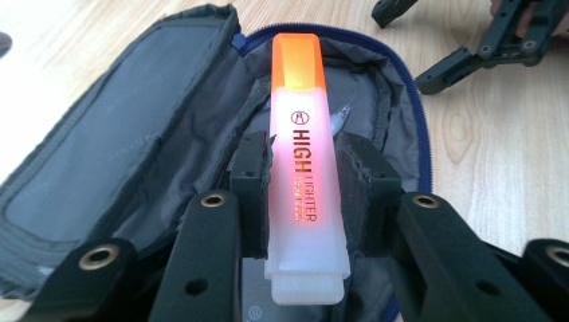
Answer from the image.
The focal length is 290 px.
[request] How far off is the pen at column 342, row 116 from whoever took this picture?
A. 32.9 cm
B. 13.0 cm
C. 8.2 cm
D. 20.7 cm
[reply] D
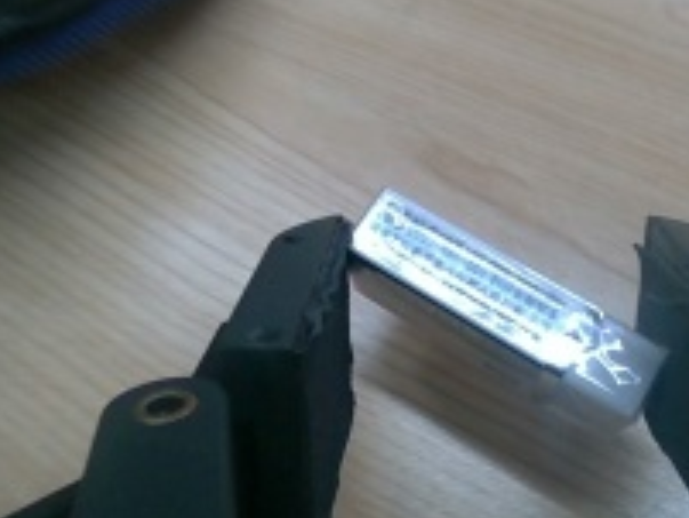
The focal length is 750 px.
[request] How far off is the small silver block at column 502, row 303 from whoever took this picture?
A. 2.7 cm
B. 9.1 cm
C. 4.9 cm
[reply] B
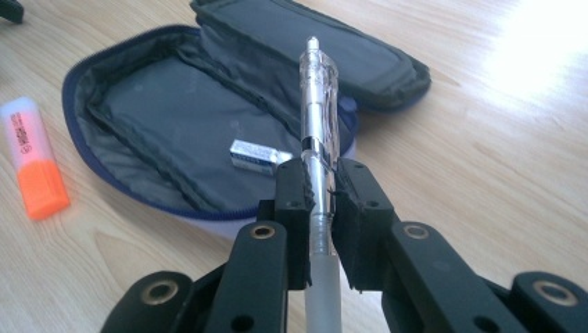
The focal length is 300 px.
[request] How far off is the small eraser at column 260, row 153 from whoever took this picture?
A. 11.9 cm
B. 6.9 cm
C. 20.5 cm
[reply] C
